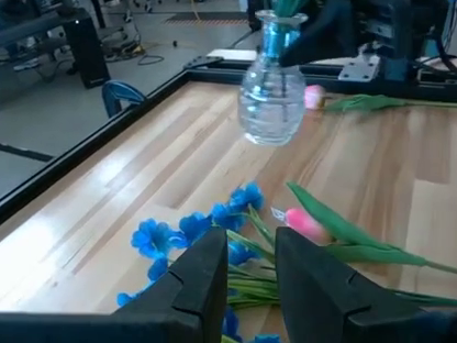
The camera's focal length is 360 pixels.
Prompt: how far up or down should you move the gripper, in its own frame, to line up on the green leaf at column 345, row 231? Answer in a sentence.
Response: The gripper should go 3.3 inches down.

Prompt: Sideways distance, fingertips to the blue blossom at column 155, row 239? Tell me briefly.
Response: 2.8 inches to the left.

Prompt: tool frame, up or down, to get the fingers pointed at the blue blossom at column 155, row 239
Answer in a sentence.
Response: Move the gripper down.

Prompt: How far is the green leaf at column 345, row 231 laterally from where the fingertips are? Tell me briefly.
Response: Close to 3.6 inches to the right.

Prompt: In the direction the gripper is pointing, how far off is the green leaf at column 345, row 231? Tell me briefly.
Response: 6.6 inches forward.

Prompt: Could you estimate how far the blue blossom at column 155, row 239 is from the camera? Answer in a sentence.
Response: It's about 12.9 inches away.

